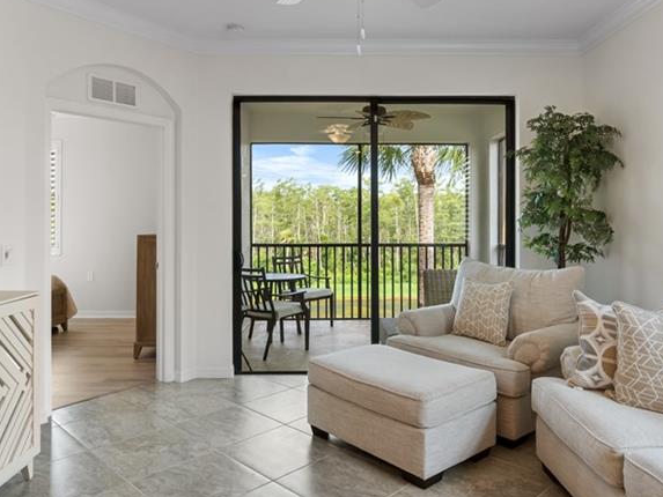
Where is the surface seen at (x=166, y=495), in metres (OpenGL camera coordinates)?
(-0.76, -1.14, -2.42)

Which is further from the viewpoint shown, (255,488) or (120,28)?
(120,28)

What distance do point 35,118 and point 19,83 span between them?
22 cm

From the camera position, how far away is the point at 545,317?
128 inches

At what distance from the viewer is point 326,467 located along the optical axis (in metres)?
2.67

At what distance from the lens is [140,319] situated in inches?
189

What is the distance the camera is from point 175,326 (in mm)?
4142

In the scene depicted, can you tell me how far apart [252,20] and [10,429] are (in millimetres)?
2913

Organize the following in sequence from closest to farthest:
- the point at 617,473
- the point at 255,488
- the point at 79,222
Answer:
the point at 617,473 → the point at 255,488 → the point at 79,222

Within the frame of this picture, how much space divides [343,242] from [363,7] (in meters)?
1.91

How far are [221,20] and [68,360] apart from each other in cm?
330

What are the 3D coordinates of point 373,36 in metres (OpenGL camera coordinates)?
(0.33, 1.68, -3.95)

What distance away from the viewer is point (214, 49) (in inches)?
161

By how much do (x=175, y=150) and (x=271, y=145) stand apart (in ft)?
2.62

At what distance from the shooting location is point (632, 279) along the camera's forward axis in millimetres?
3478

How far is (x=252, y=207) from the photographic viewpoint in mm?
4410

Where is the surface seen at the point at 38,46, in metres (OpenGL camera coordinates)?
(-1.81, 1.26, -3.17)

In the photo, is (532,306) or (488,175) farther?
(488,175)

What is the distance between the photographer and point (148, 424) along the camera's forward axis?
326 centimetres

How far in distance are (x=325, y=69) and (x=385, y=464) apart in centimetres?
299

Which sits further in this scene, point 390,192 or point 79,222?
point 79,222

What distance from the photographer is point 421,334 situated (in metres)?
3.51

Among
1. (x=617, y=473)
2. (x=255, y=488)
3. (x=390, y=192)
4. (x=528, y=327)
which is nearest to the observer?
(x=617, y=473)
